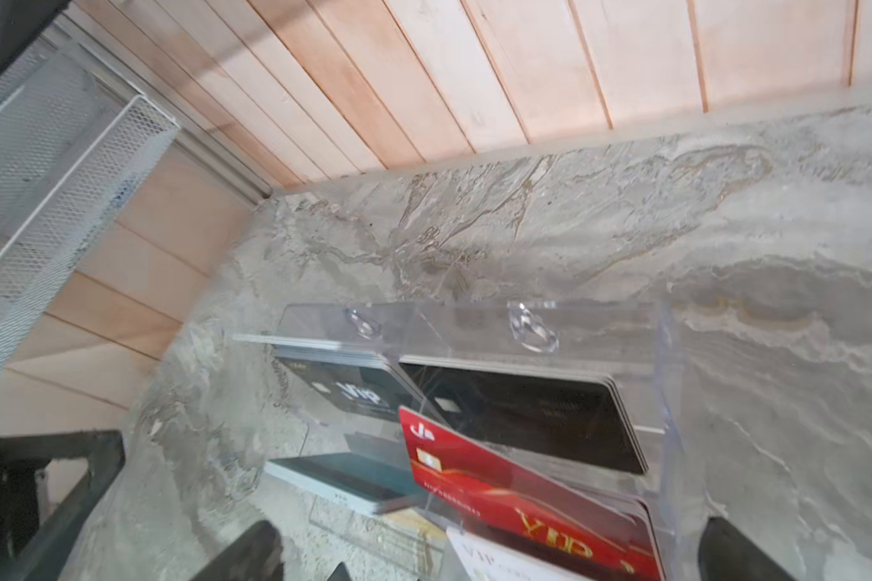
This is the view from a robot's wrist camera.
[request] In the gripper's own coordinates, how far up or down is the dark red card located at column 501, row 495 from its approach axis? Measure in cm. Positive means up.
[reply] -4.0
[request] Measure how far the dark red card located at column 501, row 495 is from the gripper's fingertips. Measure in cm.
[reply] 6.1
